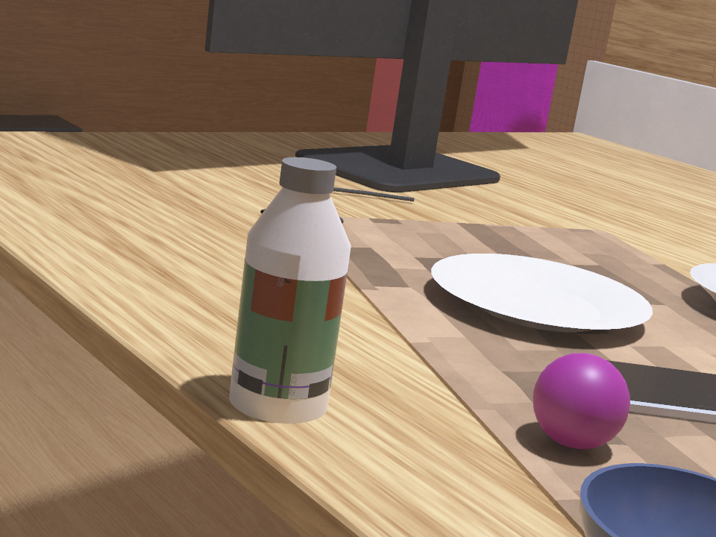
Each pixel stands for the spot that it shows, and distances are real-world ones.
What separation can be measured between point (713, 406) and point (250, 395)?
0.301 meters

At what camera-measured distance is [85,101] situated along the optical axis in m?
4.046

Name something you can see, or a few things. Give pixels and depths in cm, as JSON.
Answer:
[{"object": "ball", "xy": [581, 400], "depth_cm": 58.4}, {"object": "bottle", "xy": [291, 299], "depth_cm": 57.4}]

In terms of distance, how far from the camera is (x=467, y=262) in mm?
900

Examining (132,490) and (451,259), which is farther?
(132,490)

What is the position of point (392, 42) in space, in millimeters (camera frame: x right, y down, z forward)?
(40, -260, 1223)

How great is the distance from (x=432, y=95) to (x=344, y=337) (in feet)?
1.930

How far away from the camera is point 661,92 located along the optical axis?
1691 mm

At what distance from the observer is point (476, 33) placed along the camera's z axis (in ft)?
4.343

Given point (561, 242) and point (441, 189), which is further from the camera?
point (441, 189)

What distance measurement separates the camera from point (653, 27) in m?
2.075

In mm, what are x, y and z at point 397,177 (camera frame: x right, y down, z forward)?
(45, -103, 1216)

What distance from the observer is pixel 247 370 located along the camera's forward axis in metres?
0.594

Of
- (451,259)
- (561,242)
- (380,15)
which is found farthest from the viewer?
(380,15)

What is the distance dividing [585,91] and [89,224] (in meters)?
1.120

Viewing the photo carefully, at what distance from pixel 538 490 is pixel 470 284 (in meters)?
0.319

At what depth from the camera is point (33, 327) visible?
10.037 ft

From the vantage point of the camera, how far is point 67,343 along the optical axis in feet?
9.783
